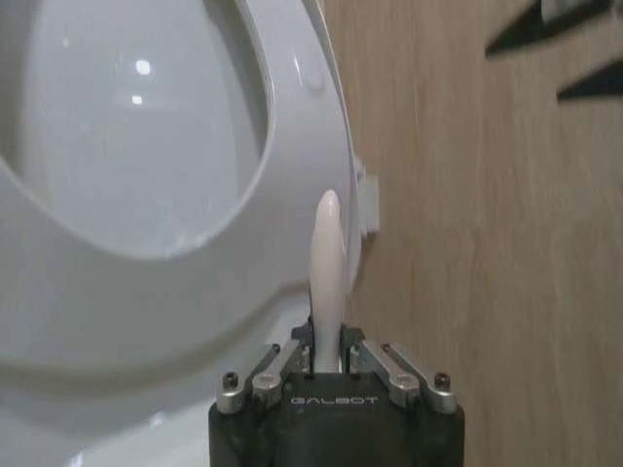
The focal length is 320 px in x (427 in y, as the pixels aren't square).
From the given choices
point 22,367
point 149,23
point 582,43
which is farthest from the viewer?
point 582,43

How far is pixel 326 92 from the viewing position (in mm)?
322

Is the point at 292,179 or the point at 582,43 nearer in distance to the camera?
the point at 292,179

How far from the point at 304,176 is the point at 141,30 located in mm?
182

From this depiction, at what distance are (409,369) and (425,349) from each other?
518mm

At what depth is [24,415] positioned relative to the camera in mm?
181

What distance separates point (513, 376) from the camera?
0.512 m

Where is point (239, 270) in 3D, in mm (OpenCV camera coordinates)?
(-59, 20, 261)

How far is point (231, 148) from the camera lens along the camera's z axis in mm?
322

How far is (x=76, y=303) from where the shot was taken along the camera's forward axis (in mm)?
196

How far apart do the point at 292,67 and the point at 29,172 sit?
0.218 m

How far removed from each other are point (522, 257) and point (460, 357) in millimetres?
170

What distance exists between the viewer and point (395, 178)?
0.644 meters

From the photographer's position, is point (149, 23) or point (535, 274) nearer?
point (149, 23)

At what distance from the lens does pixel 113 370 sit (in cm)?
22.0

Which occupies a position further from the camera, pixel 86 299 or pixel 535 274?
pixel 535 274

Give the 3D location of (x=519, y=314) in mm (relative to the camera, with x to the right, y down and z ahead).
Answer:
(329, 90, 497)

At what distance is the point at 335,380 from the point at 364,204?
0.556 m

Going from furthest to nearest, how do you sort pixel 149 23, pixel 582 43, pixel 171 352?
pixel 582 43 → pixel 149 23 → pixel 171 352

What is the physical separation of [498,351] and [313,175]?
0.425 metres

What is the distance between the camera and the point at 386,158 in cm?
66.1

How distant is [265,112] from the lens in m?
0.328

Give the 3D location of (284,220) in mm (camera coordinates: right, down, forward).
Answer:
(-24, -12, 276)
